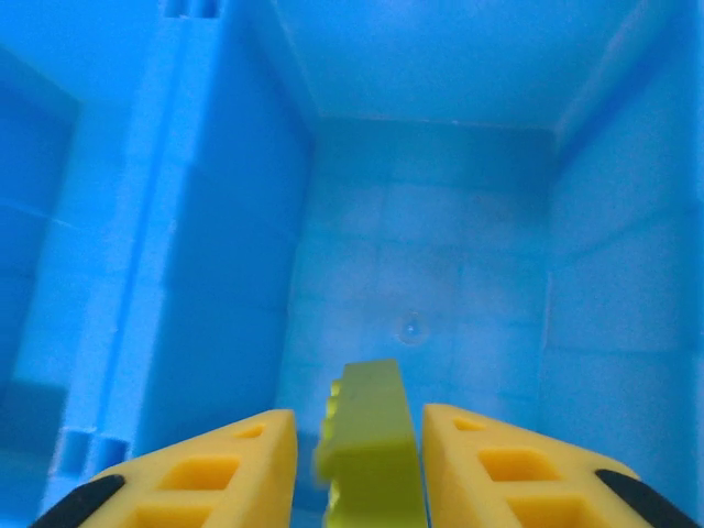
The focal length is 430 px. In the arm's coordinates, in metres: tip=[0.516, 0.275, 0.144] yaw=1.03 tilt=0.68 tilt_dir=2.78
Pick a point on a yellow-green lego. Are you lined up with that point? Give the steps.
Yellow-green lego: at (369, 441)
Where the gripper would land if it went straight down: (361, 424)
Error right in the image: about 0.002 m
Error up in the image: about -0.003 m
Image right, in the arm's axes = (cos(yaw), sin(yaw)) = (cos(1.03), sin(1.03)) = (0.515, 0.857)
Image up, in the arm's axes = (-sin(yaw), cos(yaw)) = (-0.857, 0.515)
Move = error right * image right + error up * image up = 0.002 * (0.515, 0.857) + (-0.003) * (-0.857, 0.515) = (0.004, 0.000) m
Target = tip + move = (0.516, 0.275) + (0.004, 0.000) = (0.520, 0.275) m
Length of the move = sqrt(0.004^2 + 0.000^2) = 0.004 m
Lined up (within 0.02 m)? 0.004 < 0.02, so yes
